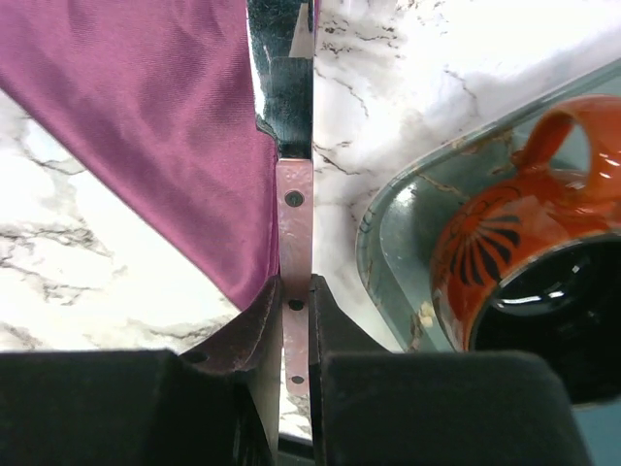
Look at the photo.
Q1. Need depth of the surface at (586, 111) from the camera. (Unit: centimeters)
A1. 9.7 cm.

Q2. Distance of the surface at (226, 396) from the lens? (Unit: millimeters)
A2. 48 mm.

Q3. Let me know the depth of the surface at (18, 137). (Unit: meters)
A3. 0.167 m.

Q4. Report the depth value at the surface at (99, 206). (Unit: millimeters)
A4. 181 mm.

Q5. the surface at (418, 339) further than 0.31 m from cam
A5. Nope.

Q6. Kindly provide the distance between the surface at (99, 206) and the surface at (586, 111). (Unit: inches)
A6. 7.6 in.

